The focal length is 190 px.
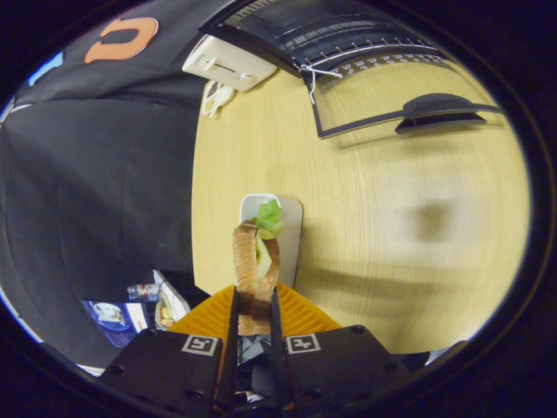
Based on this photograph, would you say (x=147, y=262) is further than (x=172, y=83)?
Yes

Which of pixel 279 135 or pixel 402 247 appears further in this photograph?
pixel 279 135

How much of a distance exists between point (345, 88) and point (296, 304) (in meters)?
0.282

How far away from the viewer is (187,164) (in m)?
0.758

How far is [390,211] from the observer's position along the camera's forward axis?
0.537ft

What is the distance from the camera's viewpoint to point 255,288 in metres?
0.120

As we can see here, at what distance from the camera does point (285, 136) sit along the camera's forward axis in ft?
0.849

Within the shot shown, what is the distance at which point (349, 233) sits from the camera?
0.620ft

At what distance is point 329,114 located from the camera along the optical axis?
0.697 ft

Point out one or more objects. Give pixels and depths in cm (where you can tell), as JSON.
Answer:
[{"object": "small printed packet", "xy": [215, 97], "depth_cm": 38.0}, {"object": "black toaster oven", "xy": [342, 40]}, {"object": "cream-white boxy toaster", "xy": [229, 63]}, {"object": "small bottle", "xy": [142, 291], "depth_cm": 60.9}, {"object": "orange ribbed mat", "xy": [304, 316], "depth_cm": 8.9}, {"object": "small white rectangular tray", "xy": [289, 232], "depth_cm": 20.6}]

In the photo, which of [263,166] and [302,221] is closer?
[302,221]

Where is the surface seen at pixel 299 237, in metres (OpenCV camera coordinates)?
(0.026, 0.038, 0.223)

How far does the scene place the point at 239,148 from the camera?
32.3 centimetres

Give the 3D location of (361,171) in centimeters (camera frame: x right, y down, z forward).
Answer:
(9.0, -4.6, 18.8)

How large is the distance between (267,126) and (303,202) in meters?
0.160

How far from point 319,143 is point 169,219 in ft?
2.551

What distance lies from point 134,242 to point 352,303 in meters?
0.869

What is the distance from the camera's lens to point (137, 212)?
0.651 metres
